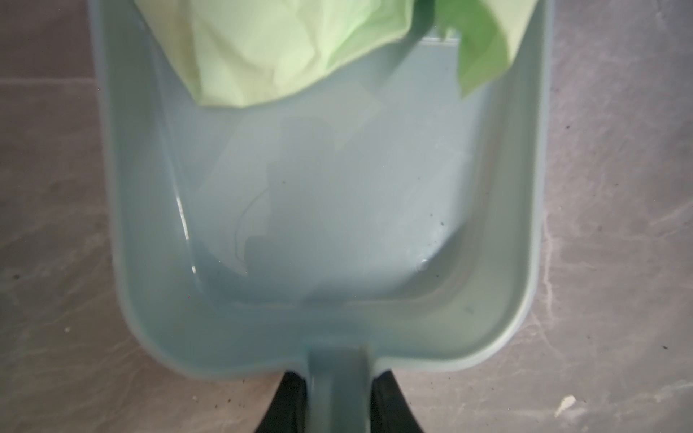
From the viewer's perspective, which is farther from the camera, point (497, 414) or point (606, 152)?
point (497, 414)

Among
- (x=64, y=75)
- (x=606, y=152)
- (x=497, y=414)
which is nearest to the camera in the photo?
(x=64, y=75)

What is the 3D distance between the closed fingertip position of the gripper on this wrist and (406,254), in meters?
0.04

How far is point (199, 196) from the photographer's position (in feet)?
0.27

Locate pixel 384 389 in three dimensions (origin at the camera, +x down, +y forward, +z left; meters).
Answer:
(0.044, 0.065, -0.012)

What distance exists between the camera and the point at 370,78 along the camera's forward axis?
78 mm

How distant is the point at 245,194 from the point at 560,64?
123 mm

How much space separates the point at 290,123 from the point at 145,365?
10.4 cm

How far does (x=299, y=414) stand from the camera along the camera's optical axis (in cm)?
6.2

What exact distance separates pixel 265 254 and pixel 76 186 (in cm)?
6.4

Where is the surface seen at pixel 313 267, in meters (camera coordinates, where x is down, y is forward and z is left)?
(0.020, 0.092, 0.009)

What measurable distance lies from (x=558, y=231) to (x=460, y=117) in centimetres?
6.7

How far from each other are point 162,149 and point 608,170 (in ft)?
0.56

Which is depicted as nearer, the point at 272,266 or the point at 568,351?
the point at 272,266

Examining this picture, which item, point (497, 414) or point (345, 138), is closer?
point (345, 138)

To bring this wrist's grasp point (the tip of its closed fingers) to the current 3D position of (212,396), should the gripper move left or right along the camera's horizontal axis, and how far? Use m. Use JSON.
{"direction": "left", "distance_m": 0.052}

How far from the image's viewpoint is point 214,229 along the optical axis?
8.6 cm

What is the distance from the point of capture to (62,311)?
8.8 centimetres

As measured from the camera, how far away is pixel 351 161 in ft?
0.28

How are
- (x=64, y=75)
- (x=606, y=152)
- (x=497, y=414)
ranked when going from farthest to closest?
(x=497, y=414), (x=606, y=152), (x=64, y=75)

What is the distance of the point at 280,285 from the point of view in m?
0.09

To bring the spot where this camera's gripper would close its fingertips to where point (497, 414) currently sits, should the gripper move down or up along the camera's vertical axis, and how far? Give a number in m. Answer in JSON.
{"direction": "down", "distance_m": 0.044}

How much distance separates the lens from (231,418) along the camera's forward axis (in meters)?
0.10

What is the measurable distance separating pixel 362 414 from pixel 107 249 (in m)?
0.10

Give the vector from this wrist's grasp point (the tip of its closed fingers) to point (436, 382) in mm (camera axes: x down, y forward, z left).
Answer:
(23, 19, -47)

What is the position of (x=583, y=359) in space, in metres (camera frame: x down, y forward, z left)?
(0.068, 0.121, -0.122)

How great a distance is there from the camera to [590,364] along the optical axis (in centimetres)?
12.2
